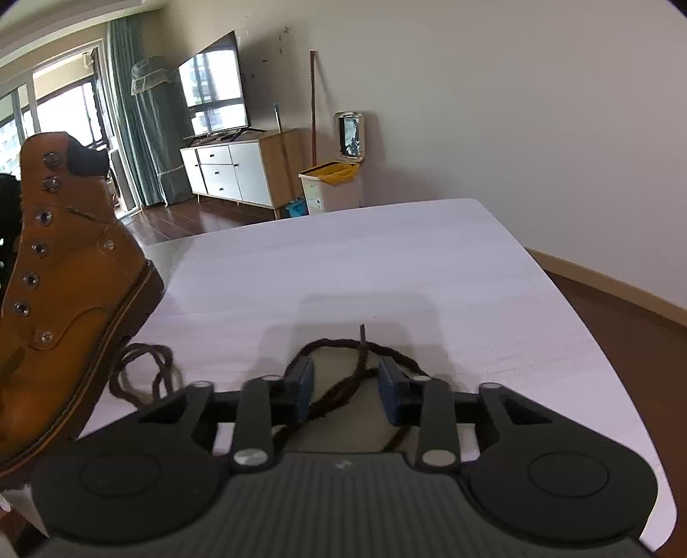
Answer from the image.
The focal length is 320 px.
The distance between the lens and the spot at (x=187, y=249) is 14.0in.
Of the spot at (x=497, y=202) and the spot at (x=457, y=384), the one in front from the camera's view is the spot at (x=457, y=384).
In this photo, of the spot at (x=523, y=271) and the spot at (x=201, y=95), the more distant one is the spot at (x=201, y=95).
The Euclidean distance from the spot at (x=187, y=249) to the spot at (x=268, y=289) measures 7.0in.
The spot at (x=268, y=289) is at a depth of 9.7in.
A string stretched from the spot at (x=201, y=95) to the spot at (x=523, y=271) would measure 108.6in.
In this image, the depth of the spot at (x=600, y=266) is roughly 42.4in.
